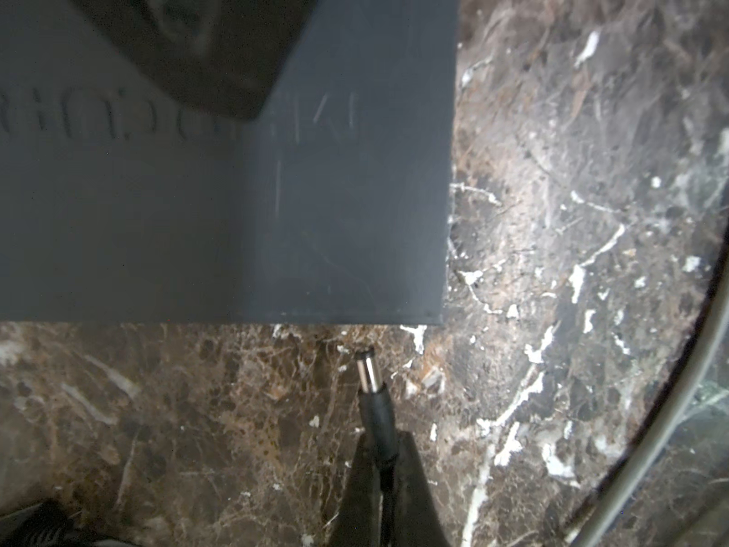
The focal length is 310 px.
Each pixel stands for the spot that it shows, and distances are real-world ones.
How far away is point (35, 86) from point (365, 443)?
121 millimetres

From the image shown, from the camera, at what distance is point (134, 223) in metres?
0.088

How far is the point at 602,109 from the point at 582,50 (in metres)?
0.019

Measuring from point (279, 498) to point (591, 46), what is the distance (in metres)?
0.197

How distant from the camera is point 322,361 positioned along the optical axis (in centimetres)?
12.0

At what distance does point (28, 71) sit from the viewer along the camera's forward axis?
8.3cm

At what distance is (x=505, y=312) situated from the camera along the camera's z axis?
0.113 m

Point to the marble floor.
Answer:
(567, 190)

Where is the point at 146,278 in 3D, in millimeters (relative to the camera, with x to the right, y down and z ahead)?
(-61, 1, 91)

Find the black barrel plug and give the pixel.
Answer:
[371, 374]

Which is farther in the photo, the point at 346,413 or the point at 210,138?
the point at 346,413

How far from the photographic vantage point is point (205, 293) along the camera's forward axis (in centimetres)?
9.1

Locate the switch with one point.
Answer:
[189, 213]

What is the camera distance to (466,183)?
105 millimetres

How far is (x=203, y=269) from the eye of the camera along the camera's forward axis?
0.293ft

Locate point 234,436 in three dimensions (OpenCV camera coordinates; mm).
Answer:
(-52, 61, 128)

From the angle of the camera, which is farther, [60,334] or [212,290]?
[60,334]

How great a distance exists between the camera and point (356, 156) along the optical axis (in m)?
0.083

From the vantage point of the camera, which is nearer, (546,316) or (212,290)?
(212,290)

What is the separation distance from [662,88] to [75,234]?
7.33 inches
